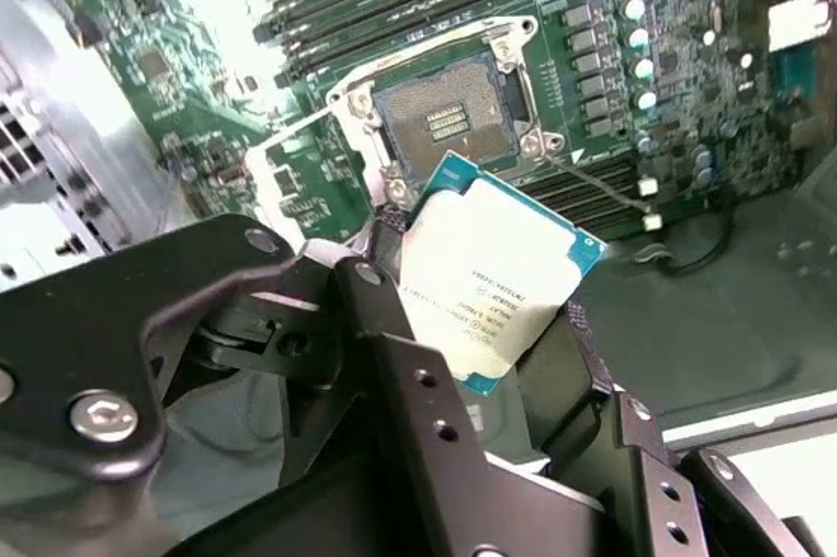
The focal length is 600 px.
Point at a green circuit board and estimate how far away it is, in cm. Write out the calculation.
Position in the image: (599, 38)
Edges: (132, 103), (806, 103)
Apparent size = 806 − 132 = 674 px
Actual size ≈ 32.1 cm
Depth = focal length × actual size ÷ apparent size = 600 × 32.1 ÷ 674 = 28.6 cm
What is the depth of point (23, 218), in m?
0.24
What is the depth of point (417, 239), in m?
0.14
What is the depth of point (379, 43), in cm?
27.0
